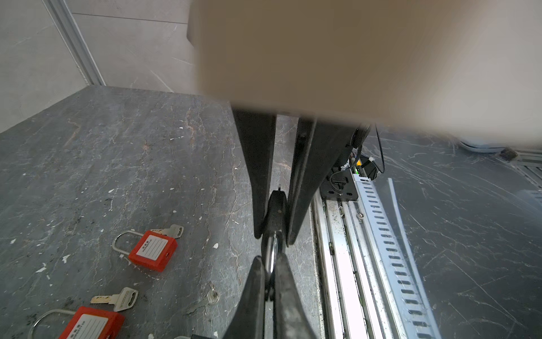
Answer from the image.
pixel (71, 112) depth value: 20.3 inches
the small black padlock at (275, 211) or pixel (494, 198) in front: The small black padlock at (275, 211)
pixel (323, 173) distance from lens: 3.5 inches
